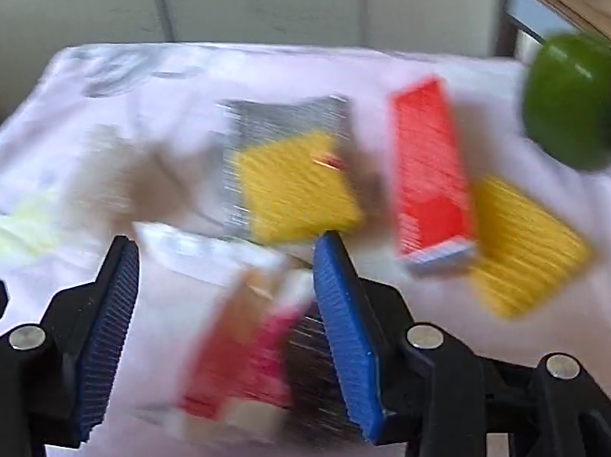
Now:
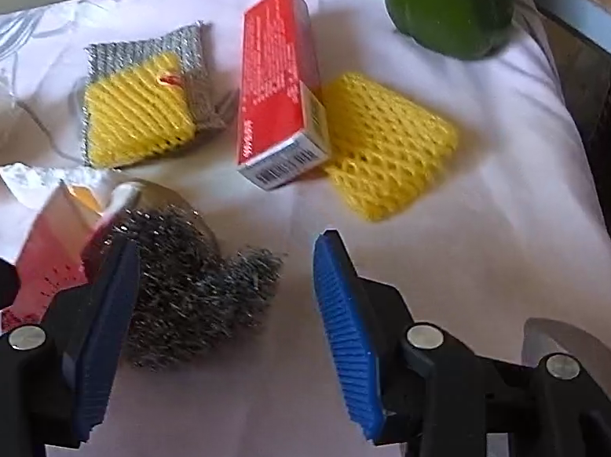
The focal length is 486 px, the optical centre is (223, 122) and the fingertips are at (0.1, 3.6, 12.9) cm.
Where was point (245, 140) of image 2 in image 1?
[403, 233]
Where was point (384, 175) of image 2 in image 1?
[519, 279]
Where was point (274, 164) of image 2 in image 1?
[437, 264]
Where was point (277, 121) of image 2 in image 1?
[437, 220]
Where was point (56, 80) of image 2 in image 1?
[187, 131]
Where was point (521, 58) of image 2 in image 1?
out of view
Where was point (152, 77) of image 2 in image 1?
[310, 154]
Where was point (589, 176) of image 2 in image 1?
out of view
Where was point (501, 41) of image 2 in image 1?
out of view
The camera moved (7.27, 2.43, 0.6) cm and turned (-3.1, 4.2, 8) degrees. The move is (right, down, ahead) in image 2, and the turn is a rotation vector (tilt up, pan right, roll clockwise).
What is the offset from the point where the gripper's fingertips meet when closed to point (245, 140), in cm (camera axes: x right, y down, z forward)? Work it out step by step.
In image 1: (403, 233)
Lens distortion: too large to triangulate
Depth ≈ 23.6 cm
Right of the camera = (x - centre x) × depth / focal length = (245 - 223) × 23.6 / 486 = 1.1 cm
Down from the camera = (y - centre y) × depth / focal length = (140 - 122) × 23.6 / 486 = 0.9 cm
Offset = (right, down, depth) - fingertips = (1.1, 0.9, 23.6) - (0.1, 3.6, 12.9) = (1.0, -2.7, 10.7) cm
Between the fingers? no
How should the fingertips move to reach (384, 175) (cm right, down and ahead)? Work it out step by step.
In image 1: (519, 279)
Lens distortion: too large to triangulate
Depth ≈ 21.0 cm
Right of the camera ≈ 7.3 cm
Down from the camera ≈ 2.4 cm
Offset = (right, down, depth) - fingertips = (7.3, 2.4, 21.0) - (0.1, 3.6, 12.9) = (7.2, -1.2, 8.1) cm
Between the fingers? no
